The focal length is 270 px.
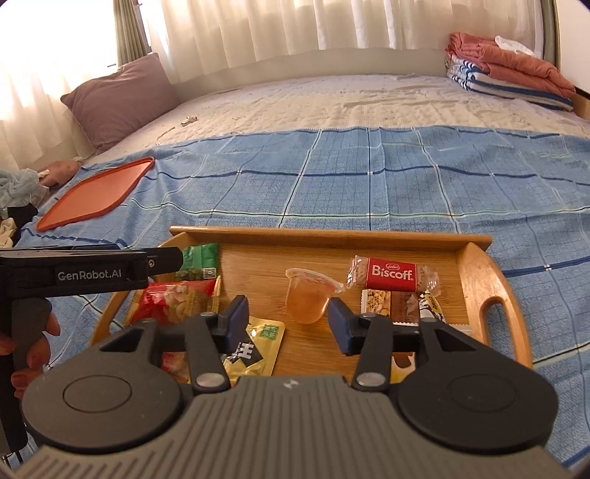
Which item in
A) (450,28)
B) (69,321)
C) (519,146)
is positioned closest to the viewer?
(69,321)

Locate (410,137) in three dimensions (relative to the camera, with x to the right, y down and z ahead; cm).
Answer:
(22.9, -18.9, 47.5)

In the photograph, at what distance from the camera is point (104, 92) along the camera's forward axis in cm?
94.6

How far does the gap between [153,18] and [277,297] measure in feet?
5.78

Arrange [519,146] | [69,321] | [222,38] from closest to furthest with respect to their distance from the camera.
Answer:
[69,321] < [519,146] < [222,38]

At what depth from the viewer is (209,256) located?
283 millimetres

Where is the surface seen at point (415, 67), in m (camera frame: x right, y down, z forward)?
(0.608, -0.825, 1.066)

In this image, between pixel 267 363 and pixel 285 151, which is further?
pixel 285 151

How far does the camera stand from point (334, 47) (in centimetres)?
109.0

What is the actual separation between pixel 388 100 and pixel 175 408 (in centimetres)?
88.9

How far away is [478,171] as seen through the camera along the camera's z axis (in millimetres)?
357

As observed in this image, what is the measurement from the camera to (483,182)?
1.099 feet

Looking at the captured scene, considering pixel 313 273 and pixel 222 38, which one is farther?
pixel 222 38

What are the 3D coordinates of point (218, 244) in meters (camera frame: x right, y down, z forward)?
(-0.085, 0.010, 0.313)

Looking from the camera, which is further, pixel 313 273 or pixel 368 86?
pixel 368 86

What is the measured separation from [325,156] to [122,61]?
1.45m

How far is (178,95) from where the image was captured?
1.40 metres

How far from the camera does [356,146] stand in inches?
19.00

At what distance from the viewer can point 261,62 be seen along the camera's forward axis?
1.22m

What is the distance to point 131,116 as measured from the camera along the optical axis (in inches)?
43.57

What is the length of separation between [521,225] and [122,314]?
0.46m

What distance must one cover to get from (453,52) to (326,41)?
62.4cm

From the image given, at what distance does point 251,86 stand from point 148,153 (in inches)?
33.23
